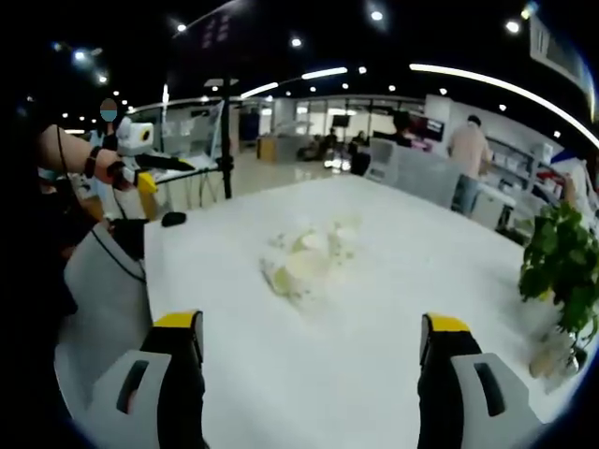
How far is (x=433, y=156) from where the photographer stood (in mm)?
905

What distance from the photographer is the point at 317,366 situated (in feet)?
0.763

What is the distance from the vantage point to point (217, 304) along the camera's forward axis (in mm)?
314

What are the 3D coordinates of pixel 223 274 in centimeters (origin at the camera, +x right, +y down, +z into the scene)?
(-18.4, 9.9, 38.6)

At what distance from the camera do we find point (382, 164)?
2217mm

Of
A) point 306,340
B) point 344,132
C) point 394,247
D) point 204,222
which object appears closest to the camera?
point 306,340

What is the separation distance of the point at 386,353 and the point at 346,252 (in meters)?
0.211

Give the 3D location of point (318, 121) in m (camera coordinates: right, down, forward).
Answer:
(0.252, -3.082, 5.157)

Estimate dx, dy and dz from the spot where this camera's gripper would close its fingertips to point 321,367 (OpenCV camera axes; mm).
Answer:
(5, 142, 104)

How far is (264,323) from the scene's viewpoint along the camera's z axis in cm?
29.4

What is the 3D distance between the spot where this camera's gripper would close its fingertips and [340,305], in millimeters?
234

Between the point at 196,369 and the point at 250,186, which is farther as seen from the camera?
the point at 250,186

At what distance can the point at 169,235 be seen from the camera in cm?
49.7

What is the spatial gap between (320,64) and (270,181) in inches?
119.96

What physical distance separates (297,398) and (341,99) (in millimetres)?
6010

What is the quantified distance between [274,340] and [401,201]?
0.861m

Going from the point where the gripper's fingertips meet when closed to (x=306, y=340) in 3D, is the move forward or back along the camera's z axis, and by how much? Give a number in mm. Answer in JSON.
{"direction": "forward", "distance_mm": 145}

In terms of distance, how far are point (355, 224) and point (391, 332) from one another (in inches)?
10.04

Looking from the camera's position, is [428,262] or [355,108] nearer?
[428,262]

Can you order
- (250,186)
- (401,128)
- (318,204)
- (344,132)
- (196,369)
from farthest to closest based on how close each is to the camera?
(344,132) > (250,186) > (401,128) > (318,204) > (196,369)

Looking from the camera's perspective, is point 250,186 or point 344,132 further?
point 344,132

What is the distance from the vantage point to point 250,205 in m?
0.722

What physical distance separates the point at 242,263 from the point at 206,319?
0.546 ft

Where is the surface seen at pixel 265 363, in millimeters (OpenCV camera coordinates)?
(-63, 192, 229)

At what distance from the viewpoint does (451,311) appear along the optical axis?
311 mm

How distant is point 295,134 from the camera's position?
4.991 meters

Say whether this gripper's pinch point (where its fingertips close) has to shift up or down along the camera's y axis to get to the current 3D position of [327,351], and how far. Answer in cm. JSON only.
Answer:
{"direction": "down", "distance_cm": 13.0}
